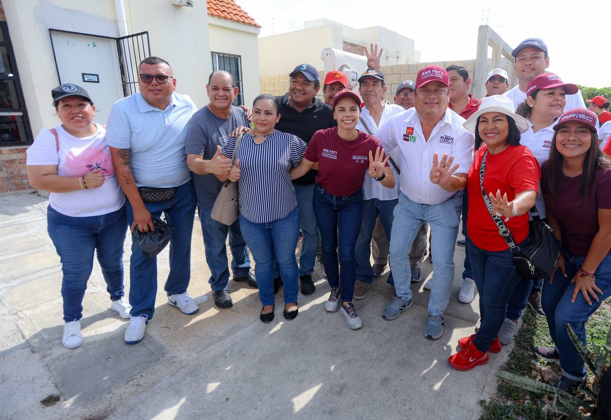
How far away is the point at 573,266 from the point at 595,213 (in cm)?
40

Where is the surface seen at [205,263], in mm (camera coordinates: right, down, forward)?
(-1230, 661, 4445)

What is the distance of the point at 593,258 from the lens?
2191 mm

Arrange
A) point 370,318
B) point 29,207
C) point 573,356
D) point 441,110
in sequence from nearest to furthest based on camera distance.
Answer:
point 573,356 < point 441,110 < point 370,318 < point 29,207

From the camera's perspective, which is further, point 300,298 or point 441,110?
point 300,298

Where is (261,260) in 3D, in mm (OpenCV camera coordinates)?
(-391, 449, 3189)

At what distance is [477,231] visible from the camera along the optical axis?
8.23 ft

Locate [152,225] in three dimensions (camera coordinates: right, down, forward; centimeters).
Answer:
(-123, 13, 288)

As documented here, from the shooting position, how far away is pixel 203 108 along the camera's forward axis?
3131 mm

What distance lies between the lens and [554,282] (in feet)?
8.04

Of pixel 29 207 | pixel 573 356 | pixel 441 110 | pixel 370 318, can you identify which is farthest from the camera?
pixel 29 207

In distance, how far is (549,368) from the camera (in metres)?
2.67

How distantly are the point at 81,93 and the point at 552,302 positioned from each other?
3.64 m

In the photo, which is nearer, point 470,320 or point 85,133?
point 85,133

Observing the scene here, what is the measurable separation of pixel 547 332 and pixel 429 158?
72.2 inches

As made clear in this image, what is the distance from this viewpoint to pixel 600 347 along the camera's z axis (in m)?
2.84

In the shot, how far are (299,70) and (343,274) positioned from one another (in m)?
1.95

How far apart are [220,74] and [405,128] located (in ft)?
5.29

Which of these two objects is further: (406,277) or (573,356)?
(406,277)

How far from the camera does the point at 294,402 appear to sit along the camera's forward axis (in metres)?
2.37

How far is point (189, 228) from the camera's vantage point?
128 inches

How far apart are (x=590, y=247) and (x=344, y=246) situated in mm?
1718

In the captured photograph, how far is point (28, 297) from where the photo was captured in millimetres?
3547
